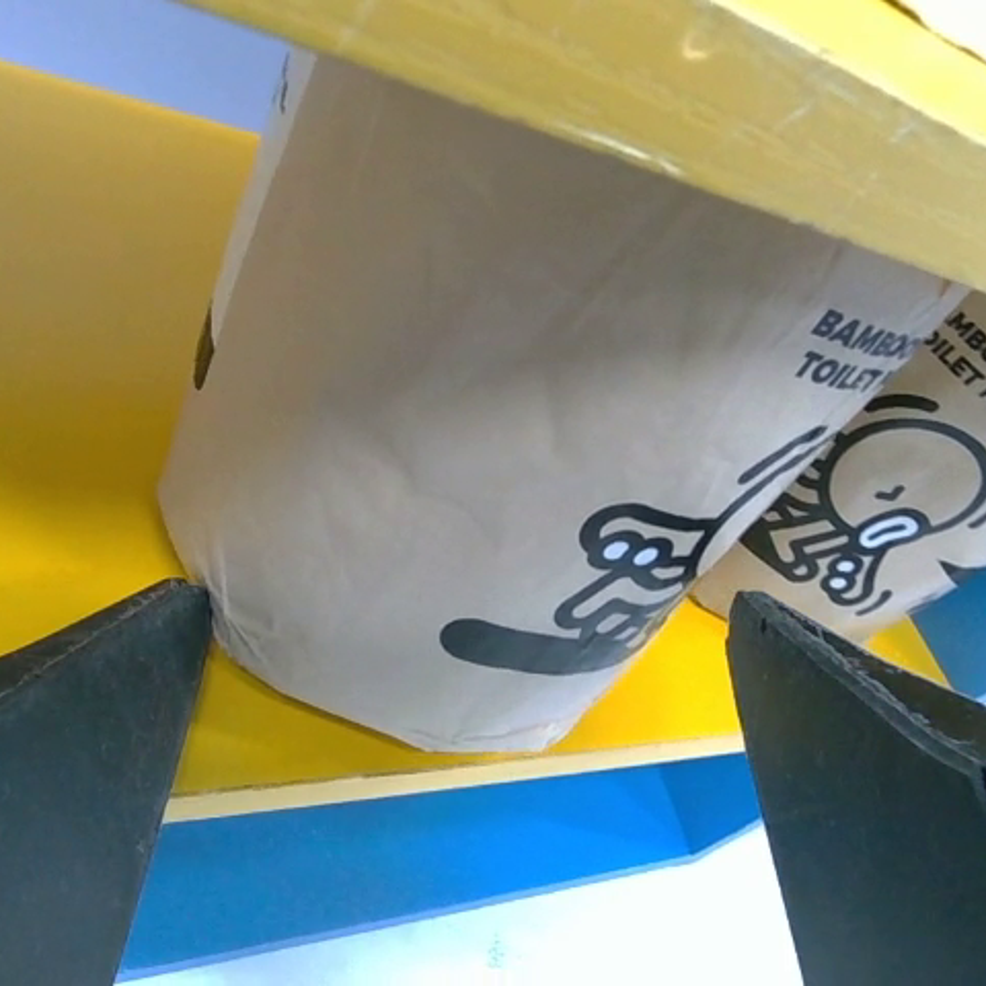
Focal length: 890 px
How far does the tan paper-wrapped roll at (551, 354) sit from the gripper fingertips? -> 2.1 in.
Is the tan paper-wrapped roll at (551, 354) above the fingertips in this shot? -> Yes.
